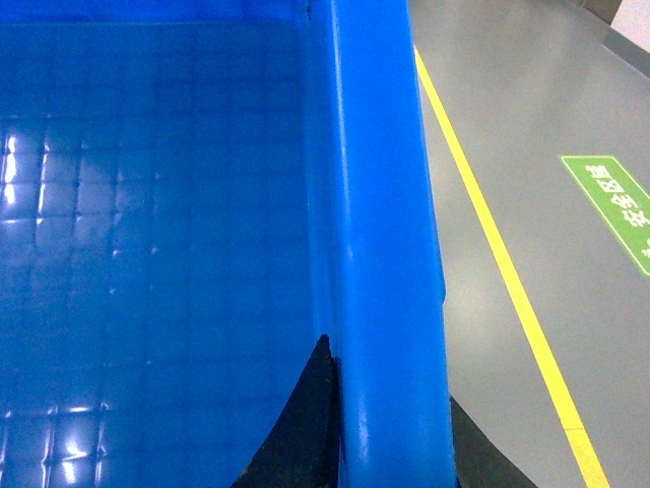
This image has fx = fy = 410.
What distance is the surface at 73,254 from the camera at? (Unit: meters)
0.221m
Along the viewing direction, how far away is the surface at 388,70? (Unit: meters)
0.076m
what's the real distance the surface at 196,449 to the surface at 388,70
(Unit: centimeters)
20.4cm
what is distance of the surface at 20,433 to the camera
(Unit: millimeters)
204mm
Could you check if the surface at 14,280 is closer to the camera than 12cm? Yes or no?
no
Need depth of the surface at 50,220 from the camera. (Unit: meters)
0.228m
